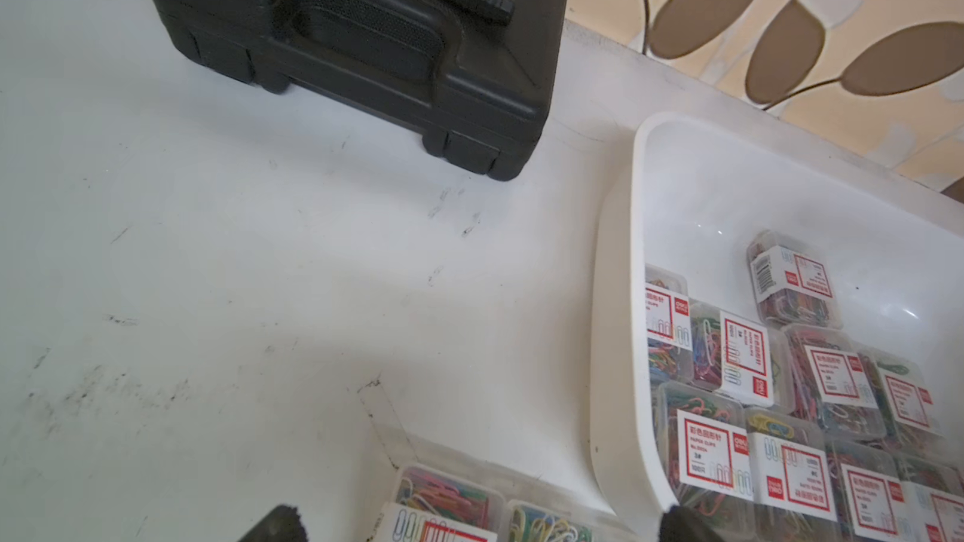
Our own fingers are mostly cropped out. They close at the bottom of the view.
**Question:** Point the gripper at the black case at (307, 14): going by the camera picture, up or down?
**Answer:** I'd say up.

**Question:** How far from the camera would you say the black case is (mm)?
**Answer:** That's 241 millimeters.

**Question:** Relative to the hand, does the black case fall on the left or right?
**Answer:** For the black case, it's left.

